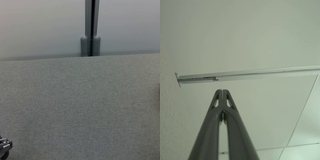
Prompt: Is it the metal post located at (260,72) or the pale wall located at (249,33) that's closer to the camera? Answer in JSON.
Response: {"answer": "pale wall"}

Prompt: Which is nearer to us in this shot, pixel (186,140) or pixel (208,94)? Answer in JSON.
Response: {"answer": "pixel (186,140)"}

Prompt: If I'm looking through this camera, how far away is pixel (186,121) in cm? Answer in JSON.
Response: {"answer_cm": 38.2}

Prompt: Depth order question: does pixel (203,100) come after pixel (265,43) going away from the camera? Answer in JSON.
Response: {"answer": true}

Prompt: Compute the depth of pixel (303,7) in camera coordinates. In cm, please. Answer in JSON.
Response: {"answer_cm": 63.5}

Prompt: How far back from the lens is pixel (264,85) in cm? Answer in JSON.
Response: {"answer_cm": 85.4}

